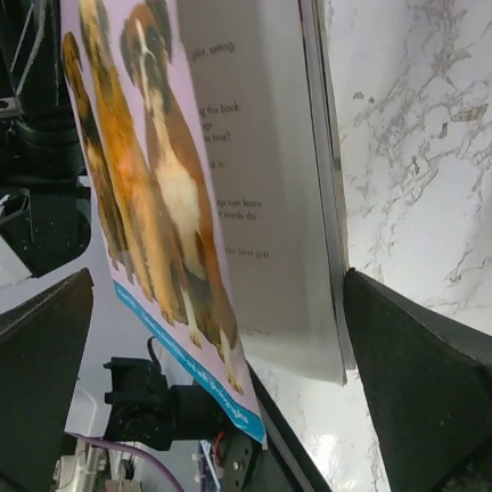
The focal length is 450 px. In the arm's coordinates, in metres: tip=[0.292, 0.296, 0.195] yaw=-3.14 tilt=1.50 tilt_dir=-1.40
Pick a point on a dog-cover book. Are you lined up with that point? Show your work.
Dog-cover book: pixel (125, 62)
Going straight down, the gripper lands at: (274, 291)
Gap right in the image ≈ 0.028 m (as if seen from straight overhead; perspective puts the point's pixel left of the landing spot)
Gap up in the image ≈ 0.057 m
Image right, in the arm's axes = (cos(yaw), sin(yaw)) = (cos(-3.14), sin(-3.14)) = (-1.000, -0.002)
Image up, in the arm's axes = (-sin(yaw), cos(yaw)) = (0.002, -1.000)
Move = gap right × image right + gap up × image up = 0.028 × (-1.000, -0.002) + 0.057 × (0.002, -1.000) = (-0.028, -0.057) m
Target = tip + move = (0.292, 0.296) + (-0.028, -0.057) = (0.264, 0.239) m
Length of the move = √((-0.028)² + (-0.057)²) = 0.064 m
Lined up (within 0.02 m)? 0.064 ≥ 0.02, so no
